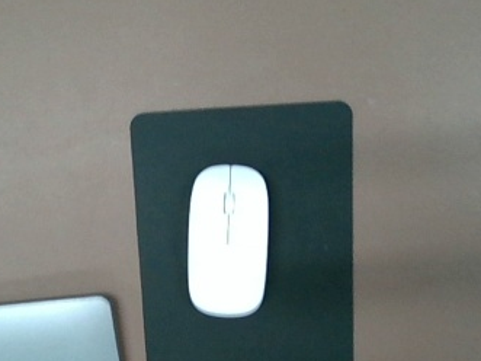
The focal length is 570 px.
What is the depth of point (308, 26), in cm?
39.7
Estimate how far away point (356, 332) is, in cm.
43.6
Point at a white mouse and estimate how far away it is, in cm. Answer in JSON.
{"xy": [228, 205], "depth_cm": 40.3}
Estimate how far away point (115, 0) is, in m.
0.405
